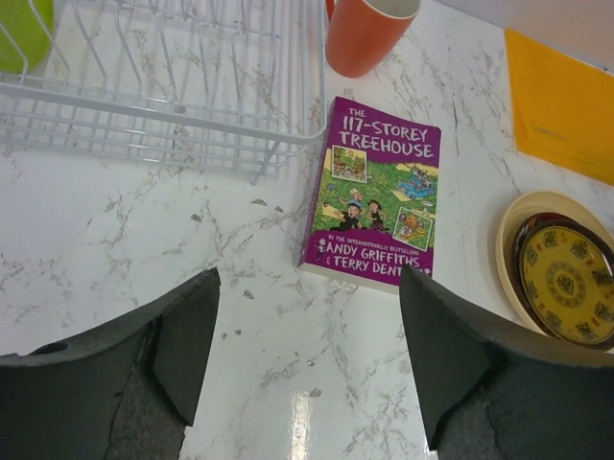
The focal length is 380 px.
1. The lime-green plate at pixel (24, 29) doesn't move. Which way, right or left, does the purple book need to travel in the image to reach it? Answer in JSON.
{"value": "left"}
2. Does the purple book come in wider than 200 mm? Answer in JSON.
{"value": false}
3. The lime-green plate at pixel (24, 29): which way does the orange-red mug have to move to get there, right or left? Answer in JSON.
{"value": "left"}
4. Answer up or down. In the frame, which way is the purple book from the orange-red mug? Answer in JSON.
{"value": "down"}
